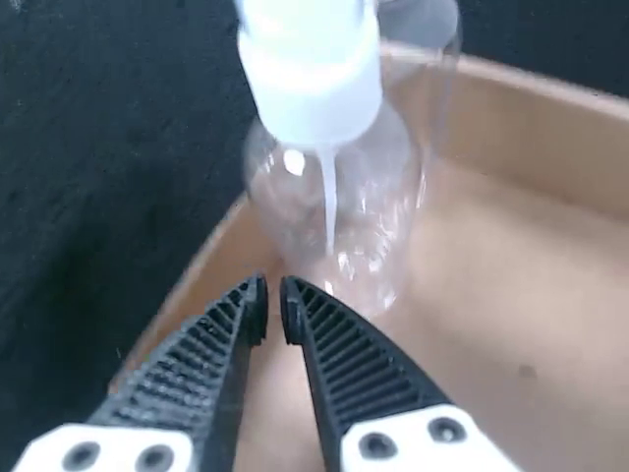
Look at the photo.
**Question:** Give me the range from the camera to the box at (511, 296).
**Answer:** Close to 16.9 cm.

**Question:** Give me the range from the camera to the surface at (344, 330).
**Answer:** Close to 10.8 cm.

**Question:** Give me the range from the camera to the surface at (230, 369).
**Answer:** Close to 9.8 cm.

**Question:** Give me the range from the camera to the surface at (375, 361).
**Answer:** Close to 9.5 cm.

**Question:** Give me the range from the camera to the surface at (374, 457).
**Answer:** Close to 7.5 cm.

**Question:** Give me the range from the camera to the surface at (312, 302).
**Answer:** Close to 11.7 cm.

